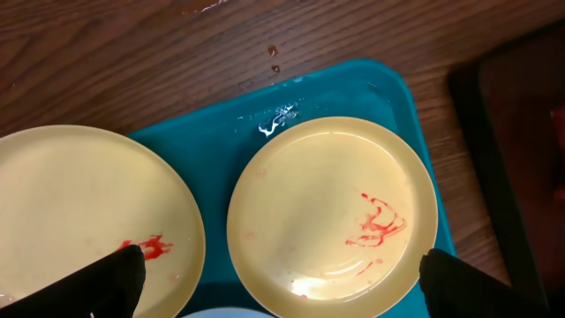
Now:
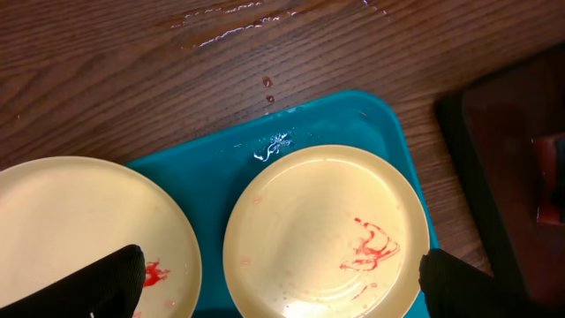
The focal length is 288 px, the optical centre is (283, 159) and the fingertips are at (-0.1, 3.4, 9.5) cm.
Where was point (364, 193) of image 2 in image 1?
[372, 168]
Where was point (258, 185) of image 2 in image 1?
[262, 159]
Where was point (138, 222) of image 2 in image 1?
[140, 195]
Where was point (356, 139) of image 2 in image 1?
[365, 111]
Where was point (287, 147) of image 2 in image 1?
[293, 119]
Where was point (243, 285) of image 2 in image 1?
[248, 259]
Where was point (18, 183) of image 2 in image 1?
[16, 153]
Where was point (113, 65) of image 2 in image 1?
[110, 31]
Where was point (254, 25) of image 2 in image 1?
out of view
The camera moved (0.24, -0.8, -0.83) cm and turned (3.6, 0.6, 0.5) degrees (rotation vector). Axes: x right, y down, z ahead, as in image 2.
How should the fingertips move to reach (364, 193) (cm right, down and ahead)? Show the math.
In image 1: (372, 168)
Lens distortion: small
Corrected for the turn = (372, 168) rotated by (-3.6, -0.6, -0.5) degrees = (369, 185)
Parallax in y = 185 − 193 = -8 px, too small to triangulate
Depth ≈ 27.2 cm
Right of the camera = (x − centre x) × depth / focal length = (364 − 283) × 27.2 / 288 = 7.6 cm
Down from the camera = (y − centre y) × depth / focal length = (193 − 159) × 27.2 / 288 = 3.2 cm
Offset = (right, down, depth) − fingertips = (7.6, 3.2, 27.2) − (-0.1, 3.4, 9.5) = (7.7, -0.2, 17.7) cm
Would the fingertips close on that exact spot? no
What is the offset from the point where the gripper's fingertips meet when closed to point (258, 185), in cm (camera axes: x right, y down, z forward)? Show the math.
In image 1: (262, 159)
Lens distortion: small
Corrected for the turn = (262, 159) rotated by (-3.6, -0.6, -0.5) degrees = (259, 177)
Parallax in y = 177 − 185 = -8 px, too small to triangulate
Depth ≈ 25.4 cm
Right of the camera = (x − centre x) × depth / focal length = (258 − 283) × 25.4 / 288 = -2.2 cm
Down from the camera = (y − centre y) × depth / focal length = (185 − 159) × 25.4 / 288 = 2.3 cm
Offset = (right, down, depth) − fingertips = (-2.2, 2.3, 25.4) − (-0.1, 3.4, 9.5) = (-2.1, -1.1, 15.9) cm
Would the fingertips close on that exact spot? no
